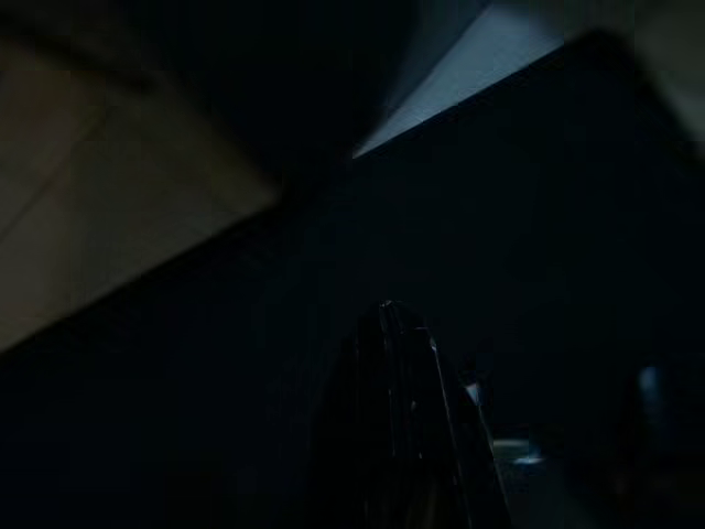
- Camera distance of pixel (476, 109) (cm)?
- Somewhere near 59.6 centimetres.
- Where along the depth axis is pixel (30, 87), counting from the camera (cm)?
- Estimated at 82.1 centimetres.
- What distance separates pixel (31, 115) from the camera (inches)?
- I'd estimate 32.0 inches.
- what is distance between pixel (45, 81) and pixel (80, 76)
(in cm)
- Roughly 7.2 centimetres.
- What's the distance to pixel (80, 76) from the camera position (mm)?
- About 816 millimetres.
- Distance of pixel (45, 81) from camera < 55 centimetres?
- no
